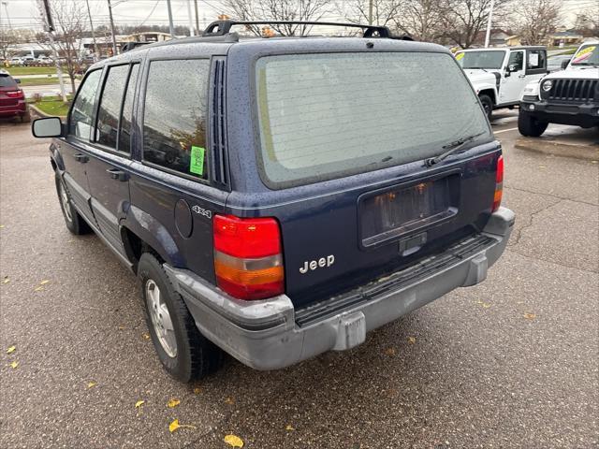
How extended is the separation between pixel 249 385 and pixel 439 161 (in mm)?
1657

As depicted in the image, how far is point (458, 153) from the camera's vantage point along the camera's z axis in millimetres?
2471

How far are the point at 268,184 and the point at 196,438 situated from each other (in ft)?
4.45

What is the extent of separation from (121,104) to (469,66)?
38.4 ft

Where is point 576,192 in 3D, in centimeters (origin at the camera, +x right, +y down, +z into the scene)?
(379, -44, 608)

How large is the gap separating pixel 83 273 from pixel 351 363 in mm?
2685

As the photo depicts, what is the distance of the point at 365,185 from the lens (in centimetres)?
205

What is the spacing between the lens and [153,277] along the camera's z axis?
2.49 m

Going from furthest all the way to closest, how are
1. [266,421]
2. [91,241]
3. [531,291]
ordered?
[91,241], [531,291], [266,421]

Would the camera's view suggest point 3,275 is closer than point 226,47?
No

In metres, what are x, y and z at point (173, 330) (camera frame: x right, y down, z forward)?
(-0.70, 0.59, 2.47)

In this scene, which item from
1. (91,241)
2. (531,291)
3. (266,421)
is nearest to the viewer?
(266,421)

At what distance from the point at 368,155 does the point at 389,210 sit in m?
0.29

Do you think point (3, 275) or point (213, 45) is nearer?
point (213, 45)

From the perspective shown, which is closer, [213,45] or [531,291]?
[213,45]

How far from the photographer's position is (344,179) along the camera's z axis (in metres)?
2.01

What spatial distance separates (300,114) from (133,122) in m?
1.18

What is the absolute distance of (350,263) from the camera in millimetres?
2094

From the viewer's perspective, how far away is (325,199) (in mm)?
1930

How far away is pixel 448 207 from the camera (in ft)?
8.21

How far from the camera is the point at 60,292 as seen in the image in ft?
12.3

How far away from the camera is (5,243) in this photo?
16.0 feet

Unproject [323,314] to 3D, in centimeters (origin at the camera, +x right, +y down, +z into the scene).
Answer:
(11, 41, 202)
